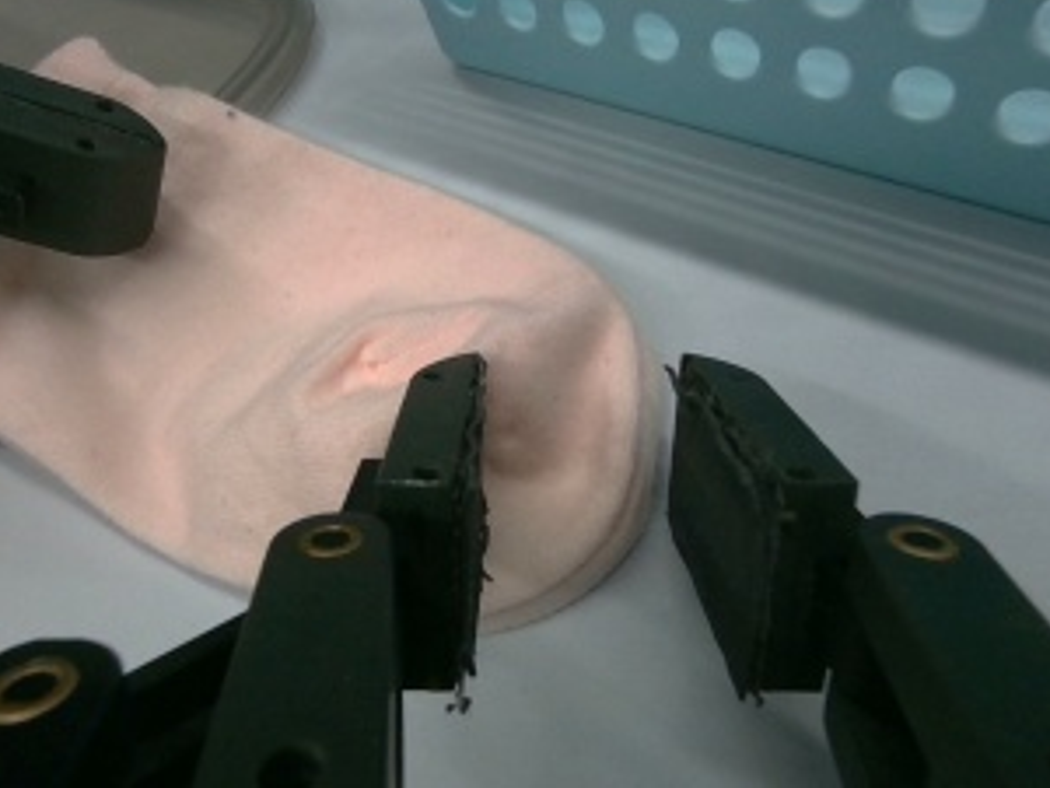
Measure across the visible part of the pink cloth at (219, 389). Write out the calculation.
Real size ≈ 7.6 cm
Edge pixels: (159, 548), (312, 145)
Size in pixels = √((312 − 159)² + (548 − 145)²) = 431 px
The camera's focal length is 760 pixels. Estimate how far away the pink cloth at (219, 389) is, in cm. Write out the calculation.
Depth = focal length × real size ÷ size in pixels = 760 × 7.6 ÷ 431 = 13.4 cm
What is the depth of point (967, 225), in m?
0.13
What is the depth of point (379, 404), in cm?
9.6
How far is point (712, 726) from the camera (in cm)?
9.8
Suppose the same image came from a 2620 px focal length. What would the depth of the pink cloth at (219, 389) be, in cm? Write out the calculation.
Depth = focal length × real size ÷ size in pixels = 2620 × 7.6 ÷ 431 = 46.2 cm
